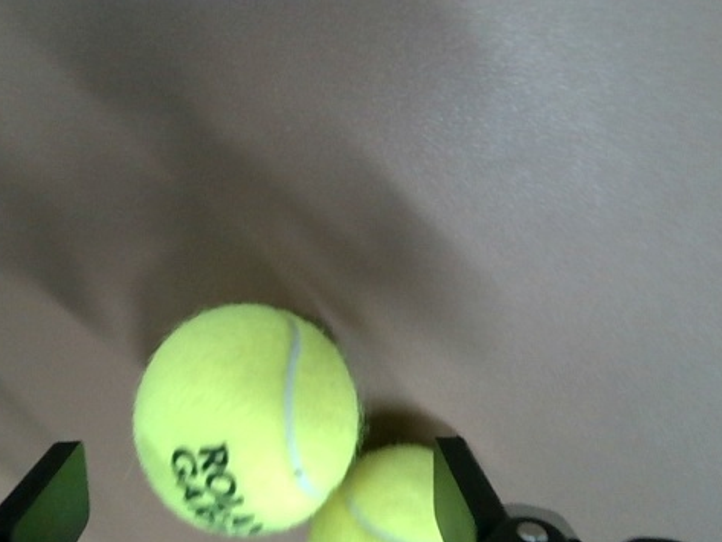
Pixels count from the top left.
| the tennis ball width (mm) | 62 |
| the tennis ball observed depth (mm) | 146 |
